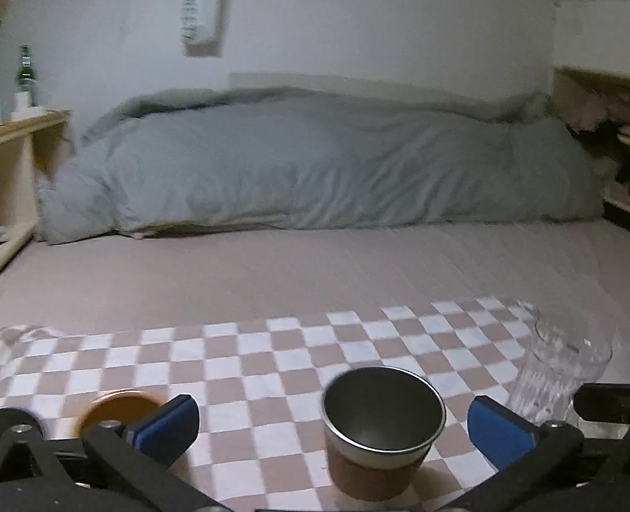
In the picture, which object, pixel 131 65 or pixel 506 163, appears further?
pixel 506 163

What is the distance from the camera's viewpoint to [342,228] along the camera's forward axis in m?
1.094

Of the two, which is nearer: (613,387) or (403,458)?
(613,387)

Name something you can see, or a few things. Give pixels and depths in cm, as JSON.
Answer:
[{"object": "brown sleeve", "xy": [372, 476], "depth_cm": 22.9}, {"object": "grey duvet", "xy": [324, 167], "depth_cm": 108.5}, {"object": "checkered cloth", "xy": [247, 359], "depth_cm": 44.3}]

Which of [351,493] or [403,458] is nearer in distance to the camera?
[403,458]

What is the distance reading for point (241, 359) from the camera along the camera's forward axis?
442mm

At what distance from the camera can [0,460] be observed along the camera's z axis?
0.212ft

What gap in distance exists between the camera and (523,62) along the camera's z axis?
146.1 cm

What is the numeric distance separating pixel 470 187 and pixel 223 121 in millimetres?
761

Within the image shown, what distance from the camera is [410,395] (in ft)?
0.900

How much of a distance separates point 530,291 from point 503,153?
0.733 metres

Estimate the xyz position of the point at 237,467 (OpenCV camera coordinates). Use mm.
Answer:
(-68, 175, 306)

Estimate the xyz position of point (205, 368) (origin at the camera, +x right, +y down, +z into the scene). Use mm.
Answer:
(-120, 121, 421)

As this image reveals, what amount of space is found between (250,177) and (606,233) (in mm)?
1201

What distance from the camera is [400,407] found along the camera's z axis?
0.902 feet

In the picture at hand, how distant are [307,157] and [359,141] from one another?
192mm

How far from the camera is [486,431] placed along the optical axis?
115 mm

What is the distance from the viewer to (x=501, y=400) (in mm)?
387
